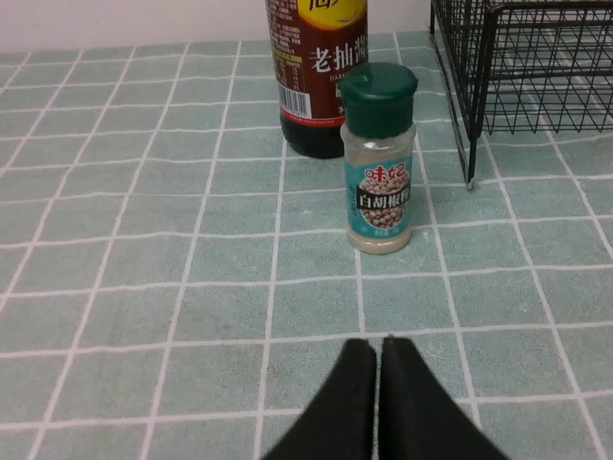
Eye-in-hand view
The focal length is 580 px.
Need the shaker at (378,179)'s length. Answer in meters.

~0.103 meters

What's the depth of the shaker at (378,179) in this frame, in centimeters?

~29.1 centimeters

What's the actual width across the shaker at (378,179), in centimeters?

~3.4 centimeters

